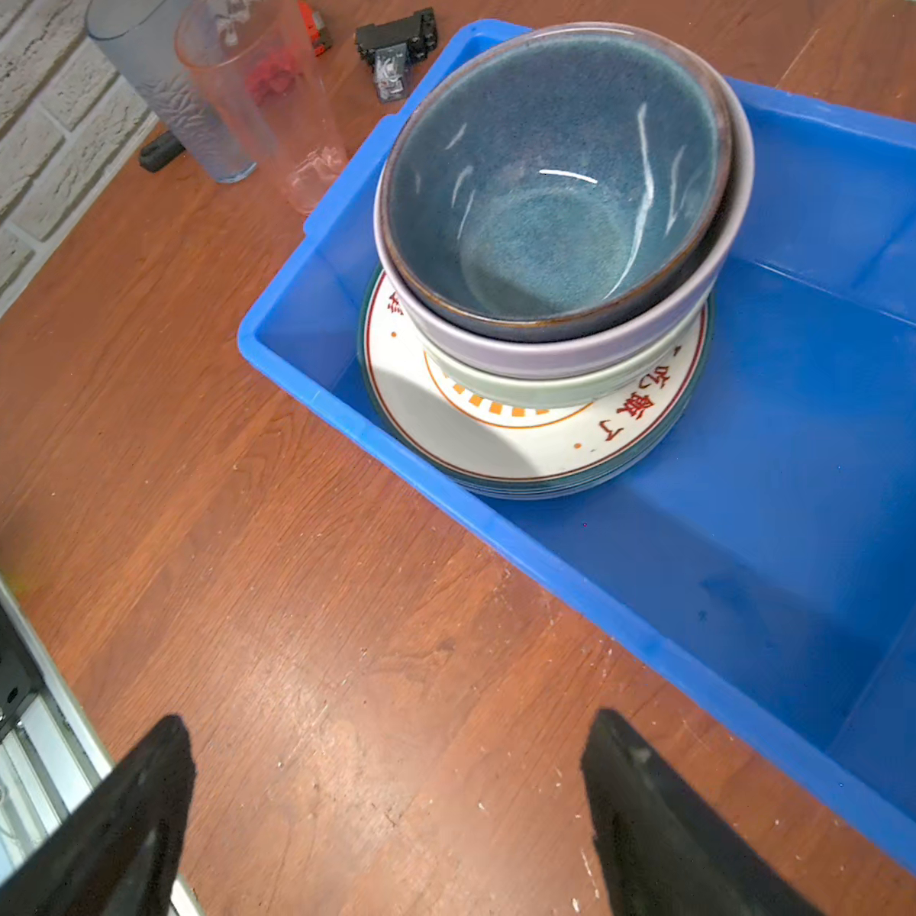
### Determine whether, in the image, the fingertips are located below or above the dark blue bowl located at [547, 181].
below

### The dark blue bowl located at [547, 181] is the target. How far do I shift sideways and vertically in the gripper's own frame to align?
right 3.4 inches, up 3.3 inches

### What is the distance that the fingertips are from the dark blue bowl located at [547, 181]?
10.3 inches

